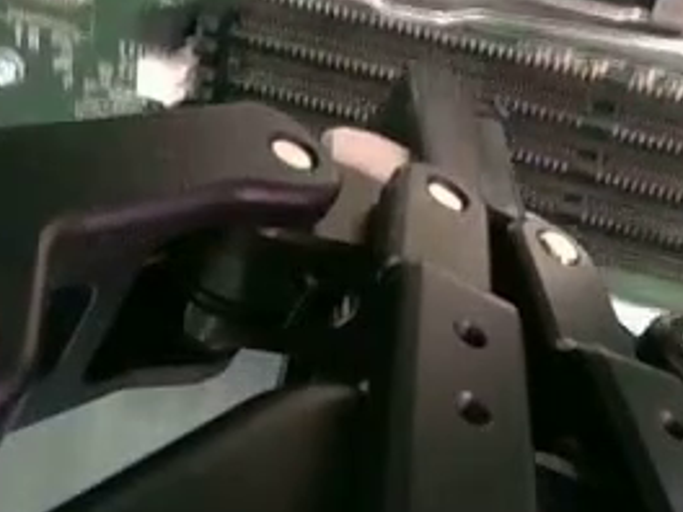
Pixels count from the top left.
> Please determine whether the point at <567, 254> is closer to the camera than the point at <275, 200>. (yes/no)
No
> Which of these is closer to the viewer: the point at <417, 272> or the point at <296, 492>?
point at <296, 492>
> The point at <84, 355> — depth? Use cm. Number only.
9.8
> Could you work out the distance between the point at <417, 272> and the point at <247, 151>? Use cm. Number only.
2.3
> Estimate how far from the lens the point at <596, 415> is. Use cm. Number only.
9.7
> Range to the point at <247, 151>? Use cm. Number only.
10.6
